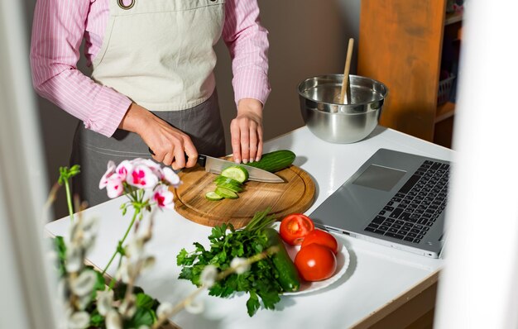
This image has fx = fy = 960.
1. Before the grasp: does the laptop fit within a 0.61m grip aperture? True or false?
True
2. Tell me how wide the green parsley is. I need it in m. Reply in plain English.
Something like 0.19m.
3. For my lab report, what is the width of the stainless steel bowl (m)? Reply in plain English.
About 0.20m, judging by the image.
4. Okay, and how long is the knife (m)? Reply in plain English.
I'd say 0.32m.
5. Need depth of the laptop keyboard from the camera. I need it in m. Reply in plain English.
2.15m.
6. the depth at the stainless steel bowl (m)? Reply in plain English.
Roughly 2.42m.
